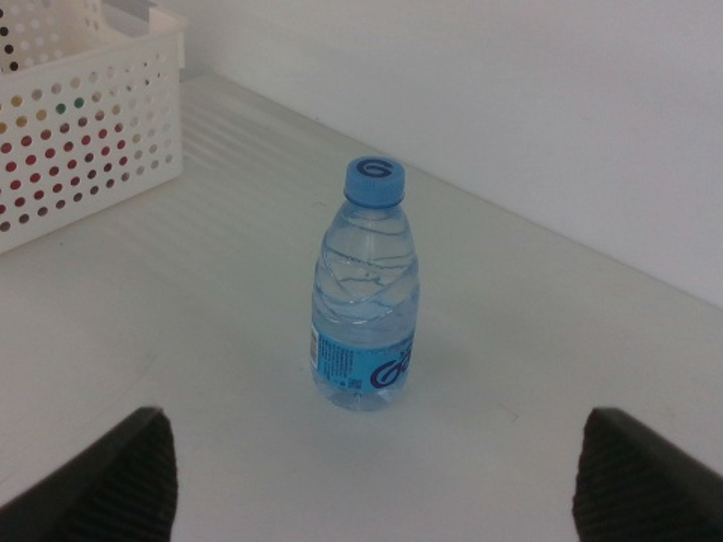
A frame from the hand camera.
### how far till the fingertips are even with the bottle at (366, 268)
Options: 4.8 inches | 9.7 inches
9.7 inches

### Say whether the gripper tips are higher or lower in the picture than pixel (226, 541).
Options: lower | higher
higher

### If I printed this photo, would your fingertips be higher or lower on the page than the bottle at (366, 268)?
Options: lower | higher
lower

